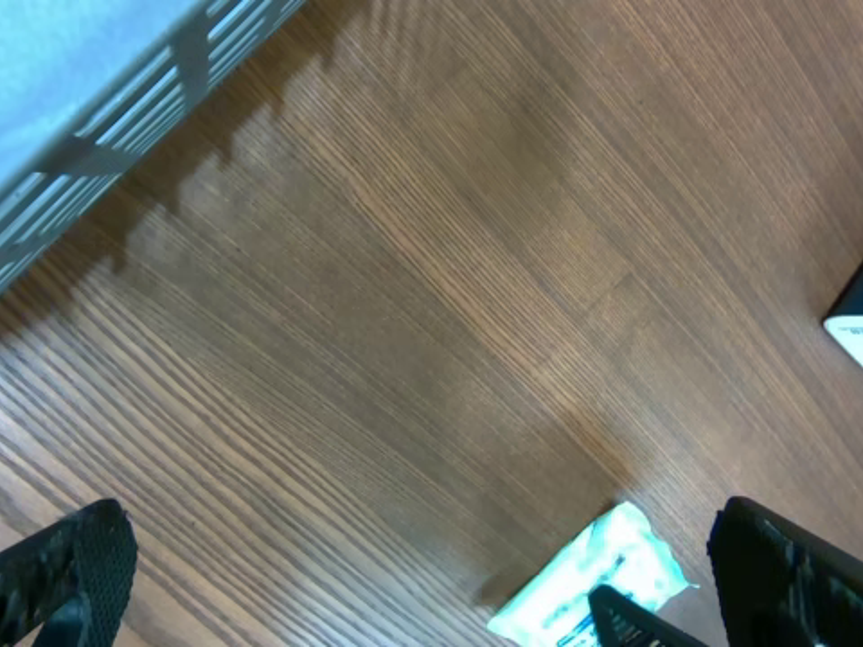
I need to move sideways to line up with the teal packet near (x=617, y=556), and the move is 0.13 m right.
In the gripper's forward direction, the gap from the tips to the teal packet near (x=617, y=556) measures 0.22 m.
